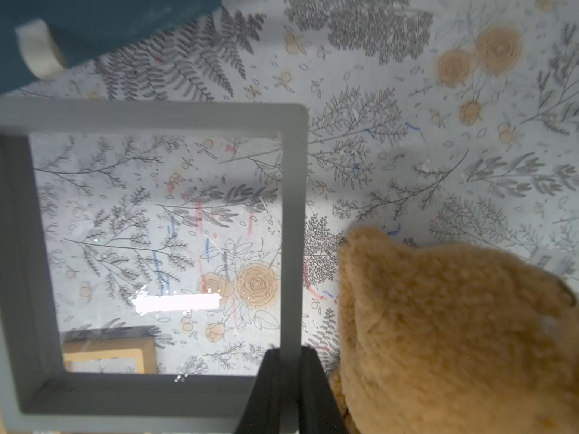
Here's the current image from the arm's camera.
Need depth of the grey brooch box at column 0, row 247 from the camera. (Unit: cm) about 8.9 centimetres
The spot at pixel column 237, row 99 — depth in cm? about 22.4 centimetres
Work out how far the spot at pixel column 423, row 98 is from the grey brooch box at column 0, row 247. (Unit: cm) about 28.0 centimetres
In terms of distance from the camera, does the spot at pixel column 423, row 98 exceed the spot at pixel column 24, row 142? yes
Can you see whether the spot at pixel column 352, row 114 or the teddy bear at column 458, row 336 is farther from the camera? the spot at pixel column 352, row 114
How far is the spot at pixel column 434, row 369 from me, looking through this camera in cm? about 11.1 centimetres
Along the viewing direction, how far away is the spot at pixel column 529, row 424 in cm? about 9.7 centimetres
